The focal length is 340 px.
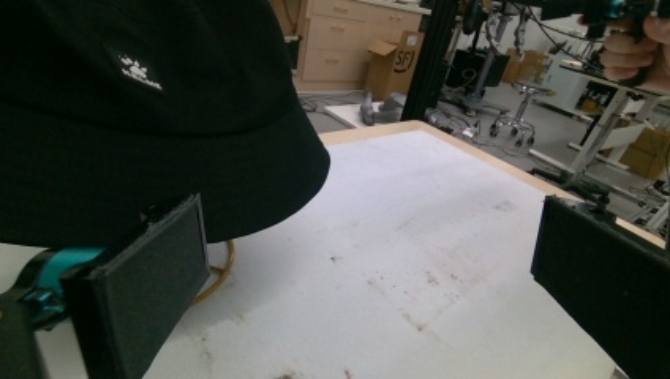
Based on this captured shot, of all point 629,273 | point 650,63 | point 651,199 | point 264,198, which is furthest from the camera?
point 651,199

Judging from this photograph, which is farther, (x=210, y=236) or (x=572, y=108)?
(x=572, y=108)

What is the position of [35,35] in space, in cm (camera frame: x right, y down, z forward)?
(-15.2, -7.8, 17.3)

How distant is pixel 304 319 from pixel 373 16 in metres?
3.258

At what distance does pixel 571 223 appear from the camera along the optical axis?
81 mm

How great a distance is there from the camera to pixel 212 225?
0.652 ft

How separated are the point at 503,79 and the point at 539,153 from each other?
1672 millimetres

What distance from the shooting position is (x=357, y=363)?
293 mm

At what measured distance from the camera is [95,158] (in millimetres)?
182

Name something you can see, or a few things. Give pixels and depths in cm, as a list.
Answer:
- hat [119, 101]: 18.7 cm

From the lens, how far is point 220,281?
33.7cm

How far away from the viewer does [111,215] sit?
0.178m

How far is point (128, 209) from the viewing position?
18.2 centimetres

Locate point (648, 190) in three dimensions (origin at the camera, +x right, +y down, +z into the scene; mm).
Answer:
(2259, 5, 2454)

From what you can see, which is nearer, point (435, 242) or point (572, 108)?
point (435, 242)

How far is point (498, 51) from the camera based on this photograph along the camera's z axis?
3543 mm

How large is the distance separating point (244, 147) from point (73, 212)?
0.325 ft

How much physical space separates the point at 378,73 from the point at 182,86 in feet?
10.163
